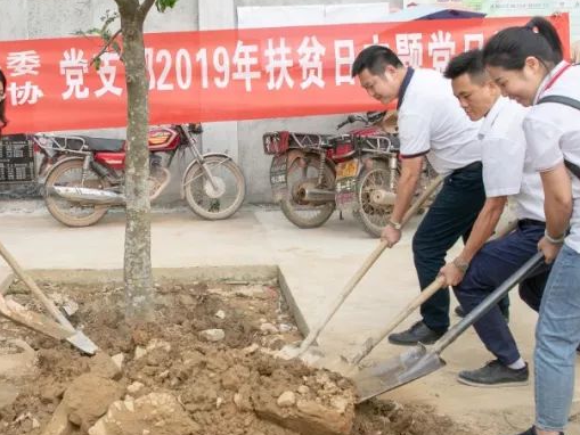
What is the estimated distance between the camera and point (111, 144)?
733 cm

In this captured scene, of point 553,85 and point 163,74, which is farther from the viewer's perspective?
point 163,74

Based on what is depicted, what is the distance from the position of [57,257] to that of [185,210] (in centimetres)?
221

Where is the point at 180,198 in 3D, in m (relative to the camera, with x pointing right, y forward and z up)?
(-1.15, 8.14, 0.20)

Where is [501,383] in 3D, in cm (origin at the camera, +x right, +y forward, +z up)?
(103, 399, -82)

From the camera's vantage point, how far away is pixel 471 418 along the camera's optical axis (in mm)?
3603

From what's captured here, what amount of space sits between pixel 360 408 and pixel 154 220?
450cm

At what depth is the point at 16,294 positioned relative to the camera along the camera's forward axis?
5.39 metres

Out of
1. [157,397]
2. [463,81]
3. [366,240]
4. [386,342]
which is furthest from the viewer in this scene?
[366,240]

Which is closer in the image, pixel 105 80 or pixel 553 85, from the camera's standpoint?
pixel 553 85

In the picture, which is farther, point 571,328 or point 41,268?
point 41,268

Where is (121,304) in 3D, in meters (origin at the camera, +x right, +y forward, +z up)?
(-1.11, 5.06, -0.58)

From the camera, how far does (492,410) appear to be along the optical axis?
370cm

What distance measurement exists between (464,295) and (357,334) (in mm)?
812

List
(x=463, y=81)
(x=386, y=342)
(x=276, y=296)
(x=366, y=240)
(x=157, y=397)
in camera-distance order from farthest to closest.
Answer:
(x=366, y=240), (x=276, y=296), (x=386, y=342), (x=463, y=81), (x=157, y=397)

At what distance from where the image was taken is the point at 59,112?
7.26 m

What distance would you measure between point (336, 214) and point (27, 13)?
12.4 feet

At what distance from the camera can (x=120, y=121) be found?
7.35 meters

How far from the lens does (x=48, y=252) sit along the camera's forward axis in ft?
20.5

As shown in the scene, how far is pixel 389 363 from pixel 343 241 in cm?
338

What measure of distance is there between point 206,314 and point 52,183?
300cm

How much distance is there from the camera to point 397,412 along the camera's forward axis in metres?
3.50

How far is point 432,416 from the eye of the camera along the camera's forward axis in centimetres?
356
